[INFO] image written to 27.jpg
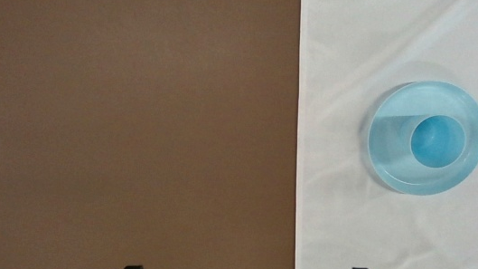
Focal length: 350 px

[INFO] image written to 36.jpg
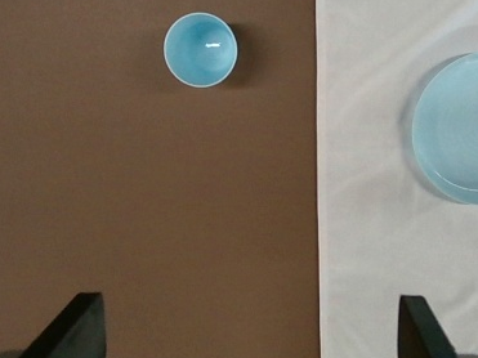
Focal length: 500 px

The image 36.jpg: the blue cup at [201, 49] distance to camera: 23.2in
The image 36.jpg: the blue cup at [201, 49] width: 3.3in
